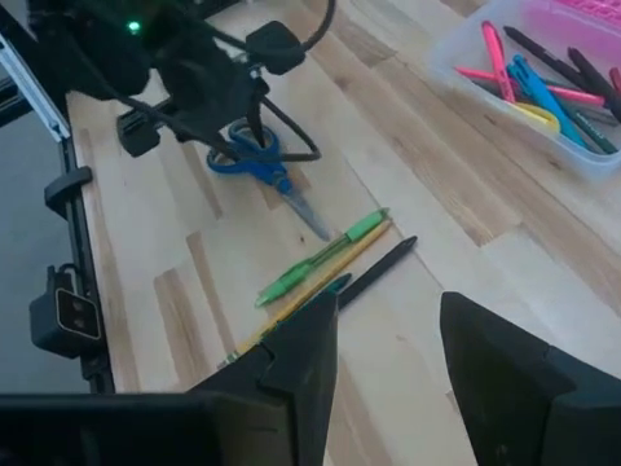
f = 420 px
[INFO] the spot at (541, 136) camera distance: 34.3 cm
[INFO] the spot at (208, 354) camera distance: 36.0 cm
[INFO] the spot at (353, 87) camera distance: 47.9 cm
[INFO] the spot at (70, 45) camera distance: 27.9 cm
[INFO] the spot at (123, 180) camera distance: 51.3 cm
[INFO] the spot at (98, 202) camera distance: 50.5 cm
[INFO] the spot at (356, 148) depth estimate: 43.0 cm
